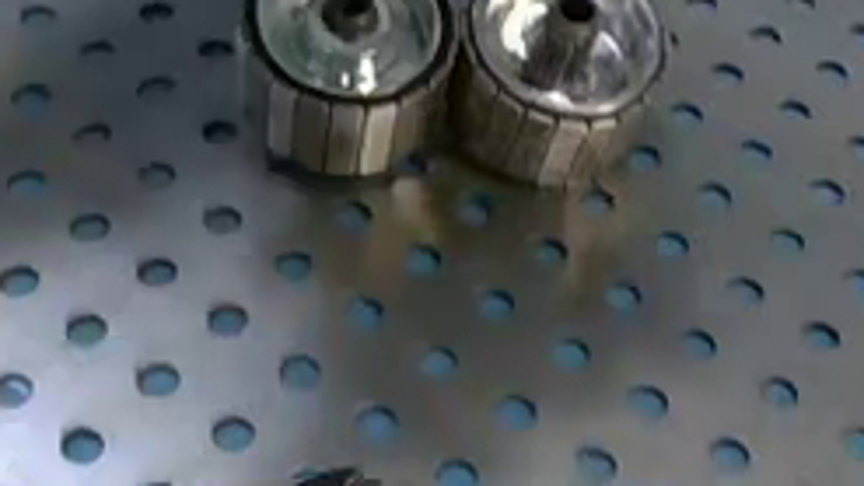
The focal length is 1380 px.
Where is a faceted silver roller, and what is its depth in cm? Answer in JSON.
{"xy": [568, 43], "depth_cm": 22.8}
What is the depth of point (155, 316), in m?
0.218
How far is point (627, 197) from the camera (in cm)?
24.6
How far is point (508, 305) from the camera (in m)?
0.230
